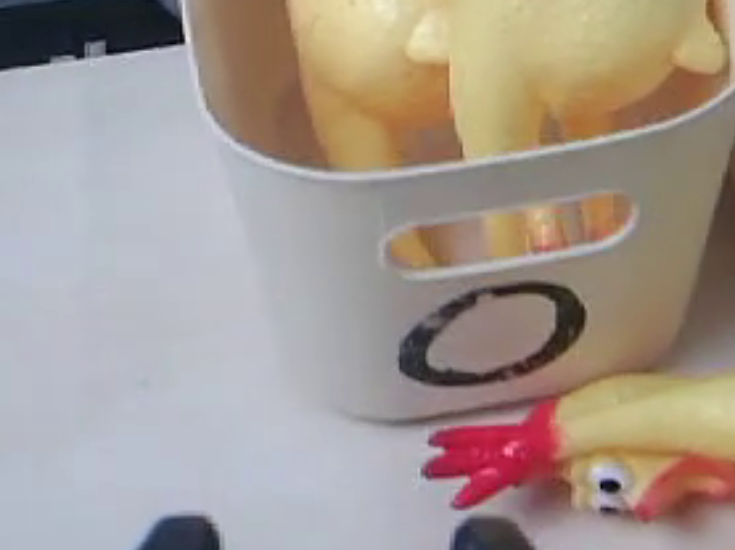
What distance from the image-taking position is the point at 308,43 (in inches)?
19.04

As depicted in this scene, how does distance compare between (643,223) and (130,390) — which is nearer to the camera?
(643,223)

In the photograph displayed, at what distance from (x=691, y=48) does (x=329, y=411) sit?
18.7 cm

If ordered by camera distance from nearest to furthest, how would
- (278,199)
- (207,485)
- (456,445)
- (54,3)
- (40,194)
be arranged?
(278,199) → (456,445) → (207,485) → (40,194) → (54,3)

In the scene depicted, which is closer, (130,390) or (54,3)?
(130,390)

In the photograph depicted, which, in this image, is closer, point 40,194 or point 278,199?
point 278,199

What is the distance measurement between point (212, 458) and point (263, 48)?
0.554 ft

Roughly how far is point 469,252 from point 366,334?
0.044m

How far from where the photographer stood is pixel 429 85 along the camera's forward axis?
0.466 meters

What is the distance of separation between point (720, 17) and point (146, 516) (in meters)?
0.262

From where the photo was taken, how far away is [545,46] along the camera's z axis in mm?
414

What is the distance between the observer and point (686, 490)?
443 mm

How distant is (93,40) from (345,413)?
56.0 centimetres

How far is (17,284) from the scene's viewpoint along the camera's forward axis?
0.551 metres

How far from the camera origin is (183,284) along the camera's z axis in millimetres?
544

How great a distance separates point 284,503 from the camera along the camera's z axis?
46.9 centimetres

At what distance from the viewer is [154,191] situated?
58.1 centimetres

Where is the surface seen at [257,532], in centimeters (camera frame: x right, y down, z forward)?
(-3.9, 9.2, 46.2)

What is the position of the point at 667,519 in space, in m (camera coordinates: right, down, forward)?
(0.103, 0.084, 0.453)

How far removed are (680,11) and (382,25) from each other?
0.341 ft

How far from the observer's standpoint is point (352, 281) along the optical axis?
0.414 metres

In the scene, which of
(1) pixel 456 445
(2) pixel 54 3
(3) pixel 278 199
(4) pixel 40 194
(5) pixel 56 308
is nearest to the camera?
(3) pixel 278 199

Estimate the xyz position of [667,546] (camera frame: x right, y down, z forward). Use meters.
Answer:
(0.102, 0.092, 0.448)
